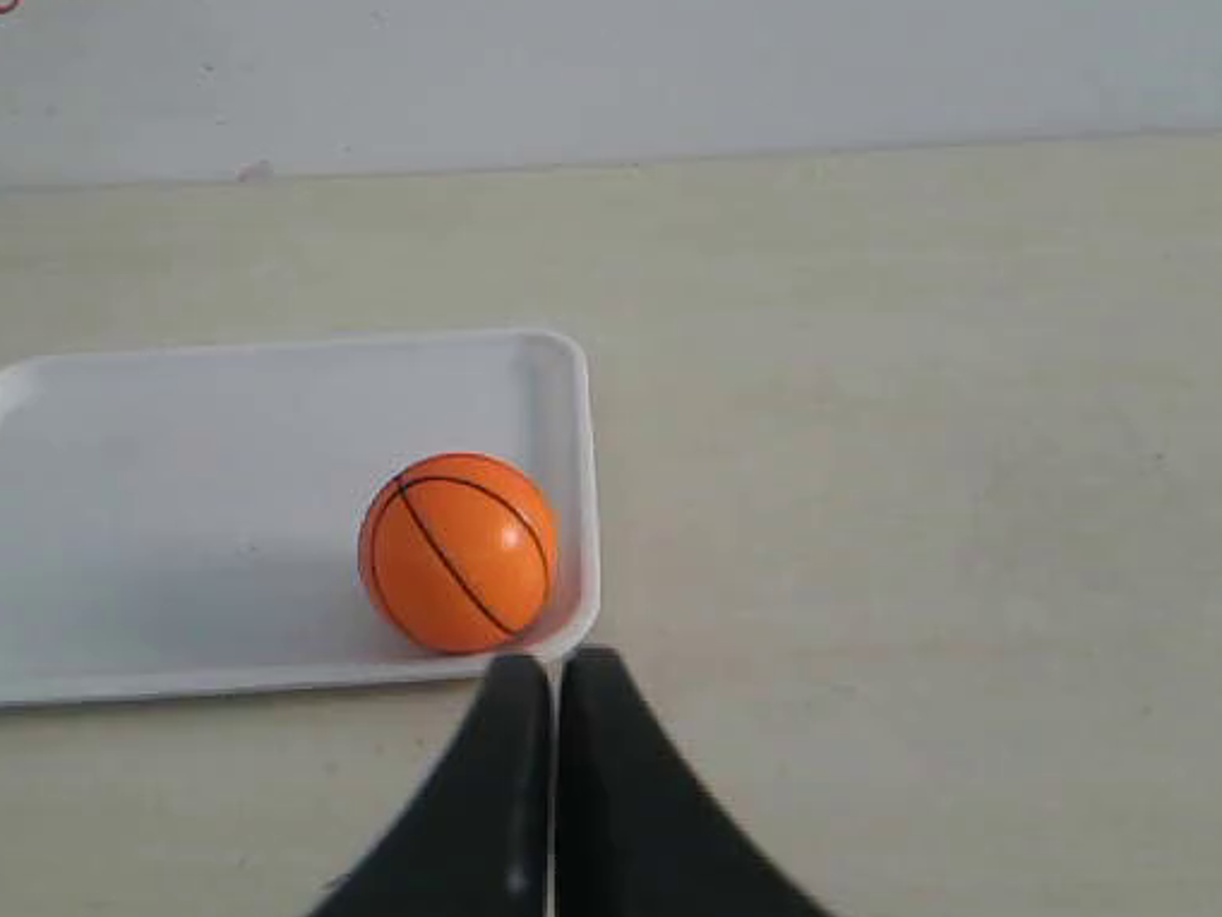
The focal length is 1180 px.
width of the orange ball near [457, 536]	5.8 centimeters
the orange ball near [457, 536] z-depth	33.4 centimeters
